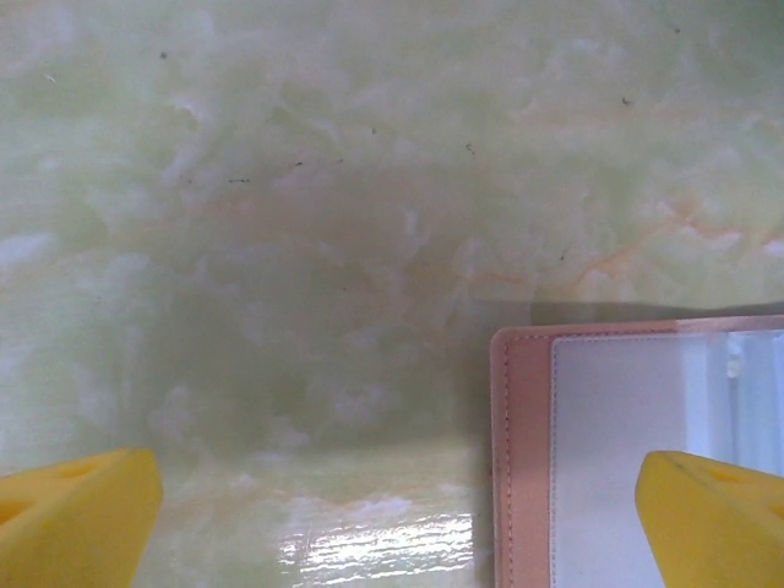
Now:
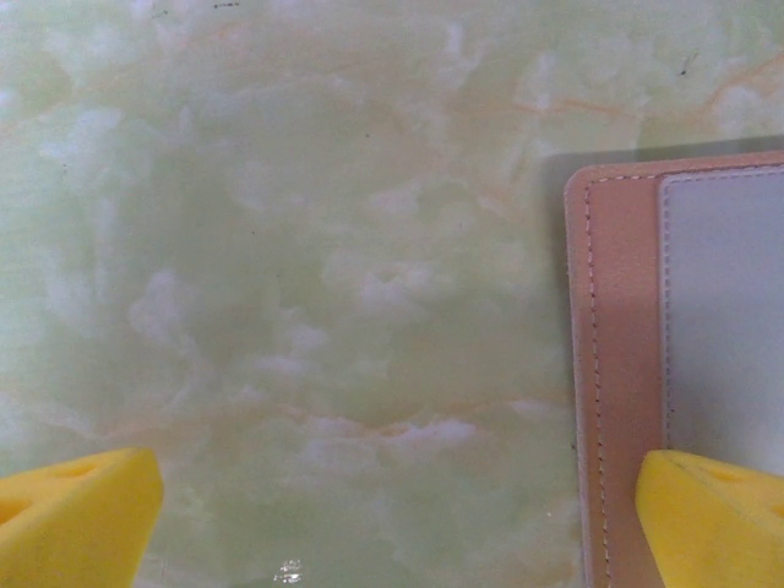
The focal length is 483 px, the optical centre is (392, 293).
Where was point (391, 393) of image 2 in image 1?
[354, 479]
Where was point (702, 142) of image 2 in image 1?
[572, 306]
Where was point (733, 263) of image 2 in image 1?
[585, 395]
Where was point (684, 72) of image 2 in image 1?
[562, 258]
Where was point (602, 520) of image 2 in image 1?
[496, 565]
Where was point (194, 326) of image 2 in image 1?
[203, 428]
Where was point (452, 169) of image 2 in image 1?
[404, 317]
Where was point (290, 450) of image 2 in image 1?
[276, 522]
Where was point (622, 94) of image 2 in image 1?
[523, 270]
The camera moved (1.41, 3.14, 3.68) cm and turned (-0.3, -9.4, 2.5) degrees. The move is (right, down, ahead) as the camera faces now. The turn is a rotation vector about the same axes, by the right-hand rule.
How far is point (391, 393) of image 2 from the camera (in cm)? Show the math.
Same point in image 1: (354, 479)
Lens distortion: small
With the camera's turn undone = (354, 479) rotated by (0.3, 9.4, -2.5) degrees = (442, 476)
Parallax in y = 476 - 393 = 83 px
Pixels from centre = 476 - 293 = 183 px
Depth = (focal length * move down - pixels from centre * move ahead) / parallax = (483 * 3.14 - 183 * 3.68) / 83 = (1516.62 - 673.44) / 83 = 843.18 / 83 = 10.2 cm
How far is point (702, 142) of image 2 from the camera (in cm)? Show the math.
Same point in image 1: (572, 306)
Lens distortion: small
With the camera's turn undone = (572, 306) rotated by (0.3, 9.4, -2.5) degrees = (669, 294)
Parallax in y = 294 - 142 = 152 px
Pixels from centre = 294 - 293 = 1 px
Depth = (focal length * move down - pixels from centre * move ahead) / parallax = (483 * 3.14 - 1 * 3.68) / 152 = (1516.62 - 3.68) / 152 = 1512.94 / 152 = 10.0 cm
